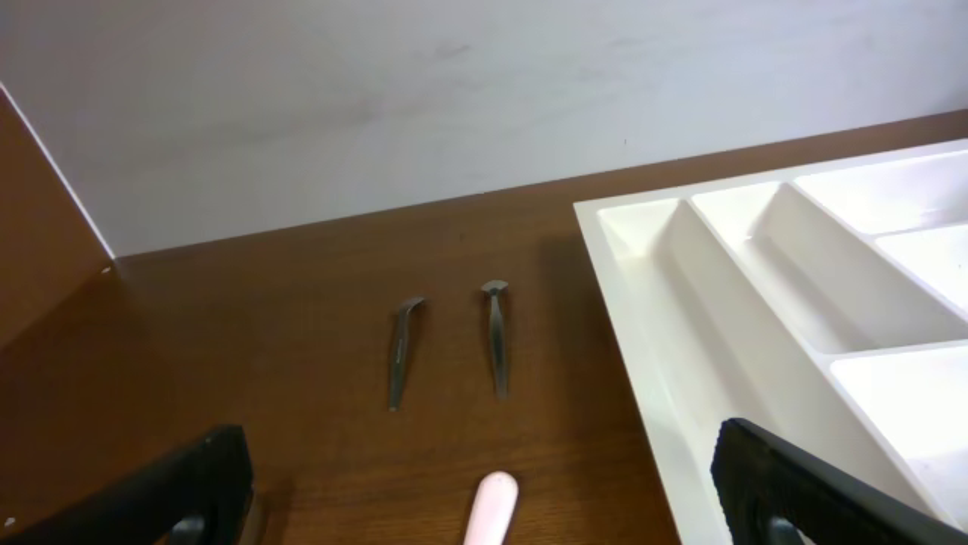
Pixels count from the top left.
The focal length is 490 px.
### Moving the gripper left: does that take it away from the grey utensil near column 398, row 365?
nope

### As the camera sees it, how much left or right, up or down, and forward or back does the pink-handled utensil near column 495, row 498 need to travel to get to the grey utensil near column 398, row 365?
left: 71 millimeters, up: 49 millimeters, forward: 113 millimeters

